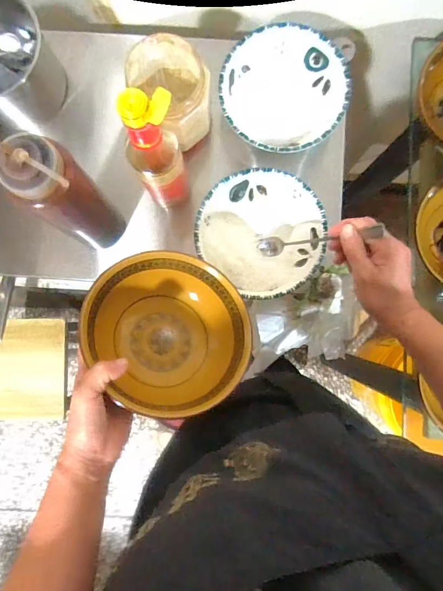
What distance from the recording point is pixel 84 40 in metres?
0.583

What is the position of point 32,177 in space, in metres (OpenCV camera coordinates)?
(-0.169, -0.106, 0.340)

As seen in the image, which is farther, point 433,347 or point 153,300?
point 153,300

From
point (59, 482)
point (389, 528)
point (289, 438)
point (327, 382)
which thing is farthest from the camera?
point (327, 382)

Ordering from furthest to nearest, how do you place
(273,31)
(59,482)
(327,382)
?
(327,382)
(273,31)
(59,482)

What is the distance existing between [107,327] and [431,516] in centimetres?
35.6

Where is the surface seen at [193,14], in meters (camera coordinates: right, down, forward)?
(-0.047, -0.462, 0.621)

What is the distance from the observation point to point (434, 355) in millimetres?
364

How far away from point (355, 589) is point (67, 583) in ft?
0.823

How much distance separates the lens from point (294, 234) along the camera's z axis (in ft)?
1.807

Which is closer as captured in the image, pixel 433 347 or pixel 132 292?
pixel 433 347

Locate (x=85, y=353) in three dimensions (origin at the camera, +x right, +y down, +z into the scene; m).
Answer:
(-0.138, 0.058, 0.384)

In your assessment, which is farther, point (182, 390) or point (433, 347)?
point (182, 390)

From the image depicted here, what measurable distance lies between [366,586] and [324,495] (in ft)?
0.202

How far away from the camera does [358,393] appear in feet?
4.264

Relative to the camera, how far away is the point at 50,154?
0.339 meters

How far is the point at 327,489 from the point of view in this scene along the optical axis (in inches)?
9.28

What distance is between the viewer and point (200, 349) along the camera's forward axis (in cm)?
47.8

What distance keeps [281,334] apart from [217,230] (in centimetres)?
25.0

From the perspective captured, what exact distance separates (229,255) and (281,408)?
0.212m

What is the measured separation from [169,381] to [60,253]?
320 mm

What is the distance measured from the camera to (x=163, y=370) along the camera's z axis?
45.9 cm

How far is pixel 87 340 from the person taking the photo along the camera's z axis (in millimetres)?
388
